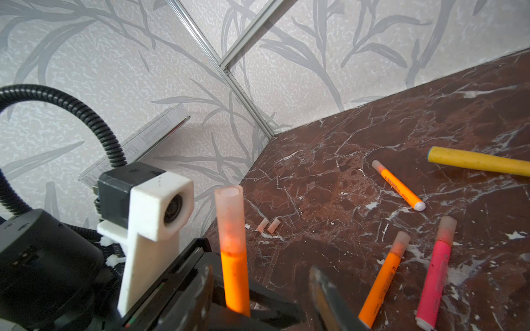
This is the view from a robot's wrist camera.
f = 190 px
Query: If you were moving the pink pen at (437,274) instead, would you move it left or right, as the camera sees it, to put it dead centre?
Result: Left.
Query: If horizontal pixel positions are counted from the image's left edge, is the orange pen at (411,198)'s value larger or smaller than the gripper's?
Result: Larger.
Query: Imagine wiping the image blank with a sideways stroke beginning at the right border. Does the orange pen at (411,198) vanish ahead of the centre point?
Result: Yes.
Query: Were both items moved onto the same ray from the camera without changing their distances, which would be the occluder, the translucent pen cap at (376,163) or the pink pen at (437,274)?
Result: The pink pen.
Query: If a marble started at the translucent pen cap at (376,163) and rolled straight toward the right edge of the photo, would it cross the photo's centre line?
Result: No.
